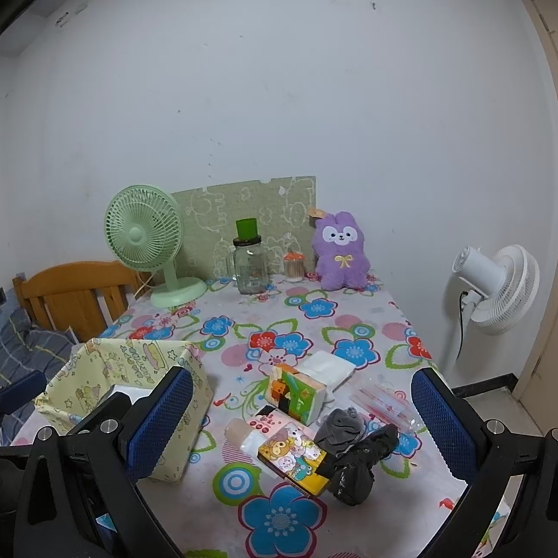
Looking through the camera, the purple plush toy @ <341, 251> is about 65 centimeters away.
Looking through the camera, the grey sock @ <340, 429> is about 24 centimeters away.
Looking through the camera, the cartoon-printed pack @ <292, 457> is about 22 centimeters away.
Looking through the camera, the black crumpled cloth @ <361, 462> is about 20 centimeters away.
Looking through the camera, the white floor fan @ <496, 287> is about 61 centimeters away.
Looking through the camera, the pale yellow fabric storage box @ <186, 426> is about 26 centimeters away.
